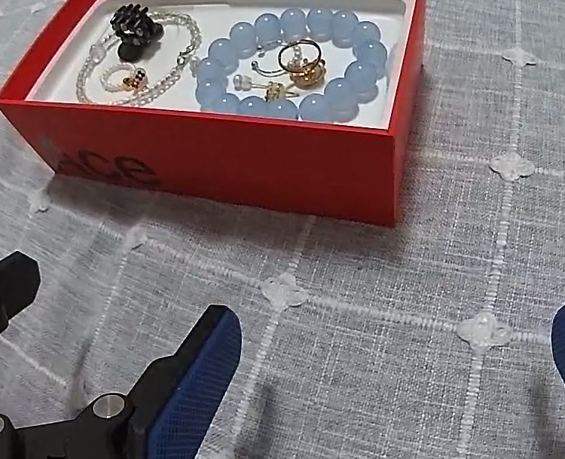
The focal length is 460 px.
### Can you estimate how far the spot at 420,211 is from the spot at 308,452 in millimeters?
97

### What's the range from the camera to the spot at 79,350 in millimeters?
177

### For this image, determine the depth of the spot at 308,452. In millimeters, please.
141

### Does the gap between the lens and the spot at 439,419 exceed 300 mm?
Nope.

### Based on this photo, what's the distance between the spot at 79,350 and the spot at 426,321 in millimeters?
139

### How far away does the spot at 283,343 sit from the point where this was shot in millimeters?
162

